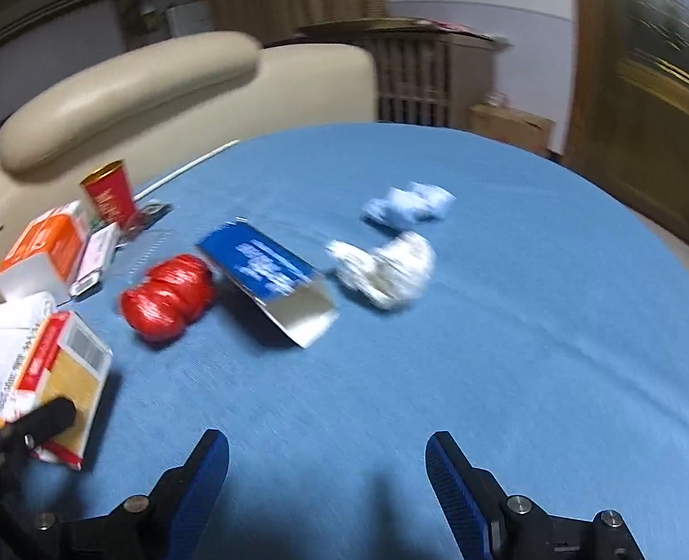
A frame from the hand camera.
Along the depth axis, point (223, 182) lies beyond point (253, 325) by 22.2cm.
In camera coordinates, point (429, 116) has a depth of 187.7cm.
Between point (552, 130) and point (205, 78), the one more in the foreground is point (205, 78).
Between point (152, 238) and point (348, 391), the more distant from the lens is point (152, 238).
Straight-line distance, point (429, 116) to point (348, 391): 205.4cm.
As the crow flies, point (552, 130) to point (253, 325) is 242.2cm.
